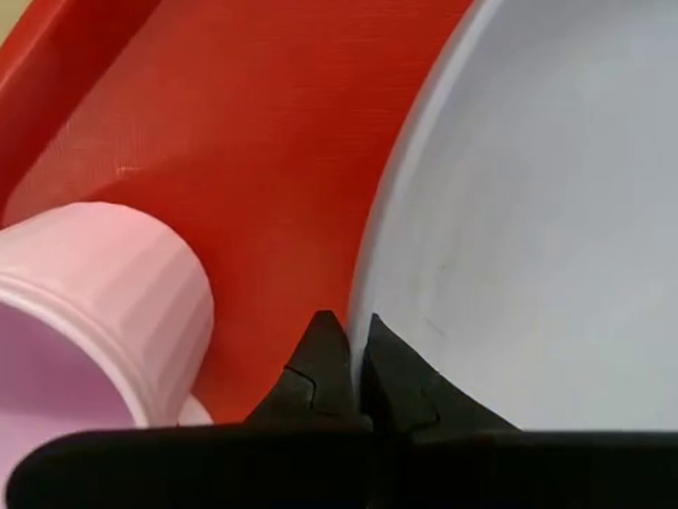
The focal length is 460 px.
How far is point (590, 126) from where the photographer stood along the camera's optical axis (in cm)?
12.5

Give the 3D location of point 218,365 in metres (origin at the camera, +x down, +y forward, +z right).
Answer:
(0.049, 0.203, -0.054)

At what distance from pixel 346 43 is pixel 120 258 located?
0.342 feet

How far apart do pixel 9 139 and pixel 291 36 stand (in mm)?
104

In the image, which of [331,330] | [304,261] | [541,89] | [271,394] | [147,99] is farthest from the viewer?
[304,261]

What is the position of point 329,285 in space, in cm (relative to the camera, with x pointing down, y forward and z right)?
(1.3, 19.1, -0.4)

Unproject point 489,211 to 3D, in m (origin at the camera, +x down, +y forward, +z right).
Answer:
(-0.011, 0.122, 0.039)

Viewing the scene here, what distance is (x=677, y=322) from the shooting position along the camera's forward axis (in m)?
0.151

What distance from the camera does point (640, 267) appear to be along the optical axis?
0.477 ft

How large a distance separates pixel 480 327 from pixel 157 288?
0.096 meters

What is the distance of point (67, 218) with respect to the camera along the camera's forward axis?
0.475ft

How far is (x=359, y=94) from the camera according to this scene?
0.167m

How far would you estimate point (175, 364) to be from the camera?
13.3 centimetres

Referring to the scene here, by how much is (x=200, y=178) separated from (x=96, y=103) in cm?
4.5

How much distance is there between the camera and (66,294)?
0.106 m

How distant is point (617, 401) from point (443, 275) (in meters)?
0.084

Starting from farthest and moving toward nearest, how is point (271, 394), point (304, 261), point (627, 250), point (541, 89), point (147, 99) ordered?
point (304, 261) > point (147, 99) > point (627, 250) > point (541, 89) > point (271, 394)

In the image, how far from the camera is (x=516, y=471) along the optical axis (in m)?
0.037

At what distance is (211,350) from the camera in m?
0.200

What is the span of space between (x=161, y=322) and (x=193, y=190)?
0.064m

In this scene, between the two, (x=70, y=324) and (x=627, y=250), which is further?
(x=627, y=250)

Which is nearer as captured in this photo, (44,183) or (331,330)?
(331,330)

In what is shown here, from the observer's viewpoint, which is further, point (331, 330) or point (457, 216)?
point (457, 216)
